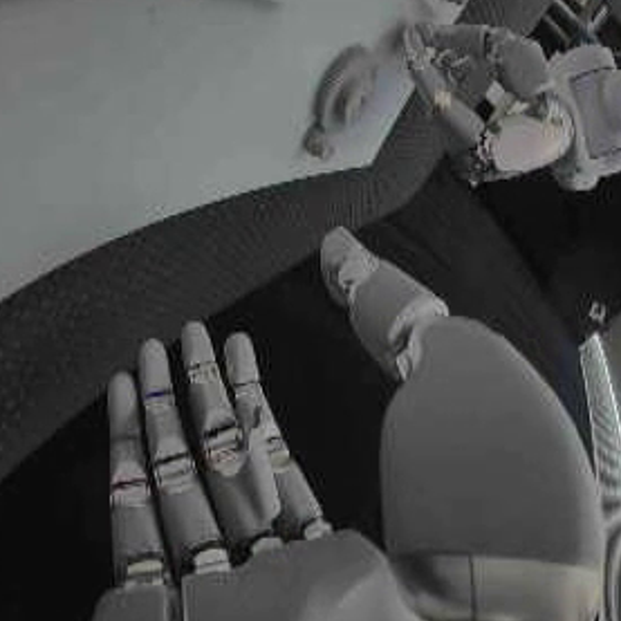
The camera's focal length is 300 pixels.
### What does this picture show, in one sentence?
It shows a close view of a jointed robot hand, with a second robotic hand near a pale surface in the background.

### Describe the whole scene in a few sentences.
A robot hand with jointed fingers and a thumb fills the lower part of the view, over a black area. Another jointed robotic hand is at the upper right, next to a pale surface with a dark textured border. The image is mostly grey and dim.

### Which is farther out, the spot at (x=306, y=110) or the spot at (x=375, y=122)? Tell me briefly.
The spot at (x=375, y=122) is further away.

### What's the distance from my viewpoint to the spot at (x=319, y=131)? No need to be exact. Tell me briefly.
The spot at (x=319, y=131) sits about 23cm away.

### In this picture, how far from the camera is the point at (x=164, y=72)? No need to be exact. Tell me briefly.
The point at (x=164, y=72) sits about 12cm away.

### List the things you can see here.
Two robotic hands, a pale surface, a dark textured band and a blurry grey object on the pale surface.

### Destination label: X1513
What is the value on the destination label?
X1513

